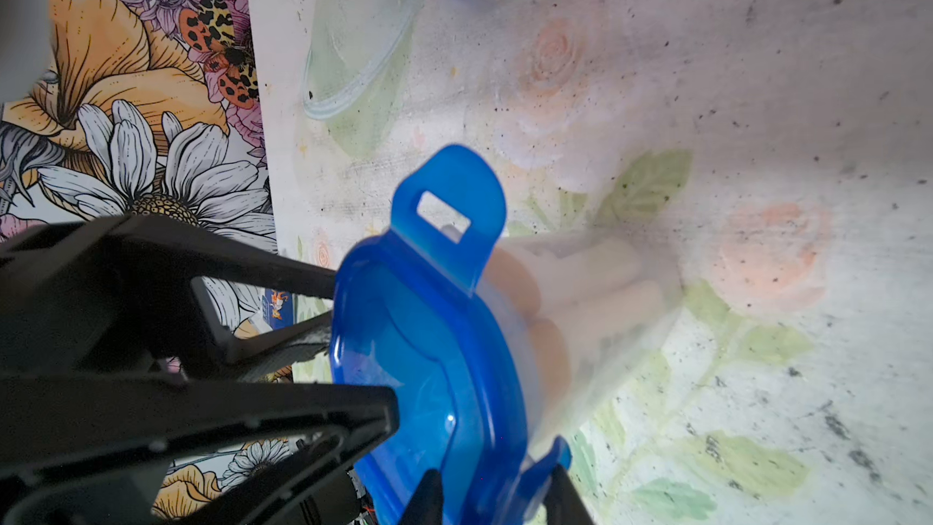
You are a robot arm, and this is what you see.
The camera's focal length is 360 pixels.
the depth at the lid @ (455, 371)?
9.4 centimetres

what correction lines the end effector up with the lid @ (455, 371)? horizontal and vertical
Left: 1.0 centimetres / up: 2.5 centimetres

